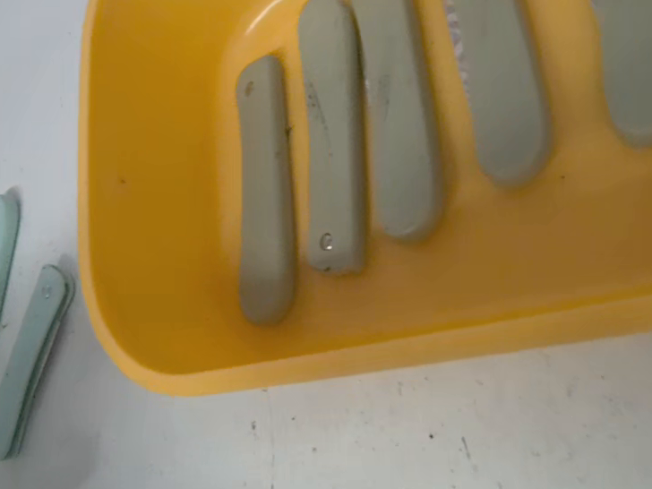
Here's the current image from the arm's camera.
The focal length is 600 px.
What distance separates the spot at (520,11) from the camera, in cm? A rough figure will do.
The depth is 19 centimeters.

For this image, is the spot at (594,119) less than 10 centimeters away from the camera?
No.

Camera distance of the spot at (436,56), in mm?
206 millimeters from the camera.

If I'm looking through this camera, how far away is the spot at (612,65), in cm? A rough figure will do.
It's about 17 centimeters away.

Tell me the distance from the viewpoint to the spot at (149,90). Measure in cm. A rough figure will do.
Maybe 22 centimeters.

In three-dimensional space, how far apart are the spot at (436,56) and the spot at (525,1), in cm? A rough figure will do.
Roughly 3 centimeters.

